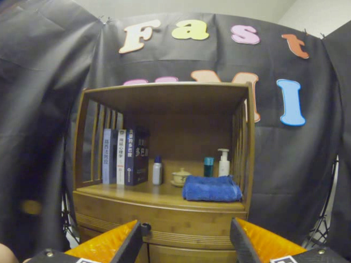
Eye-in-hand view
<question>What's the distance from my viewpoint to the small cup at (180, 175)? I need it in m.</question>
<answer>Looks like 0.680 metres.</answer>
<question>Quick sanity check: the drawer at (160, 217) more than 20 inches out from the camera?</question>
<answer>no</answer>
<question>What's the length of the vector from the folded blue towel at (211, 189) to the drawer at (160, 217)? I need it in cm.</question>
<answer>Looks like 17.4 centimetres.</answer>
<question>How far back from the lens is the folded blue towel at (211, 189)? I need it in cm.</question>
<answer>It's about 47.1 centimetres away.</answer>
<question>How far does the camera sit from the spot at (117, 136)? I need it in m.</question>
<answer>The spot at (117, 136) sits about 0.747 metres away.</answer>
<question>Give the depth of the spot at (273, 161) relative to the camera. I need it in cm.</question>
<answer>Close to 76.6 centimetres.</answer>
